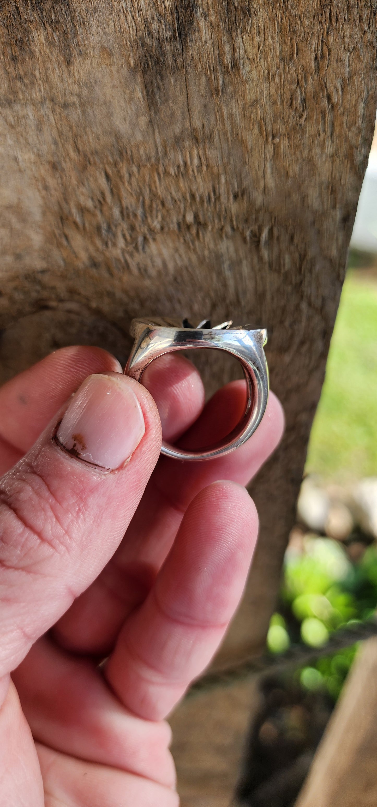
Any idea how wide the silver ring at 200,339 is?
About 2.7cm across.

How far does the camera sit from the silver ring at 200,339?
Depth: 11.1cm.

